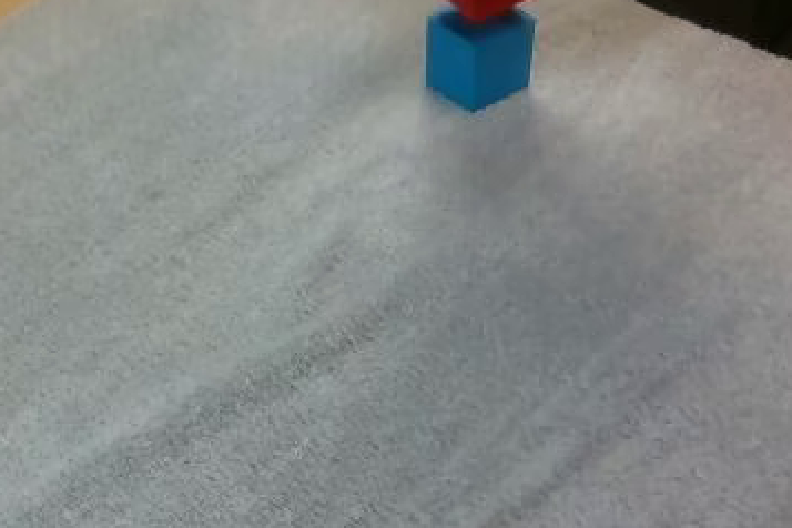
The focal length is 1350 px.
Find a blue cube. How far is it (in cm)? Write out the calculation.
Location: (475, 63)
Endpoints: (427, 59), (531, 59)
Span in the image = 531 - 427 = 104 px
Physical span ≈ 5.3 cm
Depth = focal length · physical span / span in the image = 1350 · 5.3 / 104 = 68.8 cm
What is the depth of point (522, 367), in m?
0.58
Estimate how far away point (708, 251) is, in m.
0.62
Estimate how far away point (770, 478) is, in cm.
52.5
